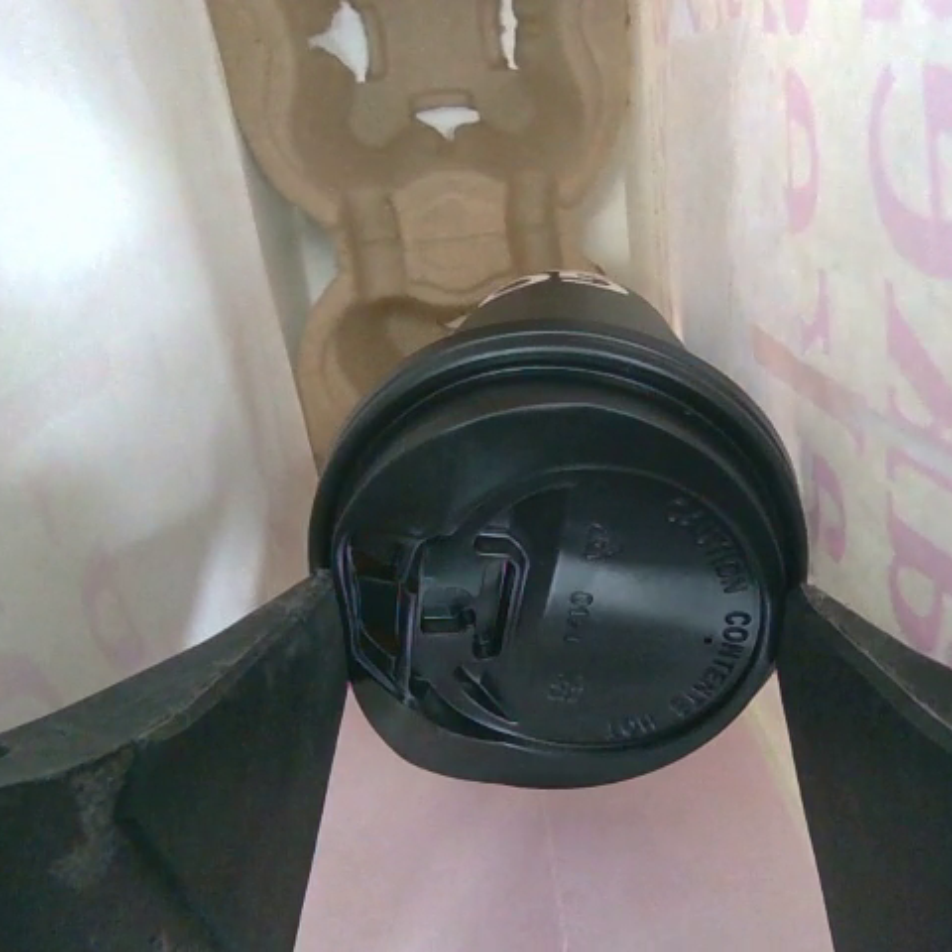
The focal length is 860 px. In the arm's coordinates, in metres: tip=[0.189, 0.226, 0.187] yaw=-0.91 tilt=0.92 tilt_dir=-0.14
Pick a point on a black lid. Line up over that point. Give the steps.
Black lid: pixel (558, 544)
Where the gripper would land: (563, 590)
Error right in the picture ≈ -0.009 m
Error up in the picture ≈ 0.013 m
Picture right, in the arm's axes = (cos(yaw), sin(yaw)) = (cos(-0.91), sin(-0.91)) = (0.614, -0.790)
Picture up, in the arm's axes = (-sin(yaw), cos(yaw)) = (0.790, 0.614)
Move = error right × picture right + error up × picture up = -0.009 × (0.614, -0.790) + 0.013 × (0.790, 0.614) = (0.005, 0.015) m
Target = tip + move = (0.189, 0.226) + (0.005, 0.015) = (0.194, 0.241) m
Length of the move = √(0.005² + 0.015²) = 0.016 m
Already lined up (within 0.02 m)? 0.016 < 0.02, so yes
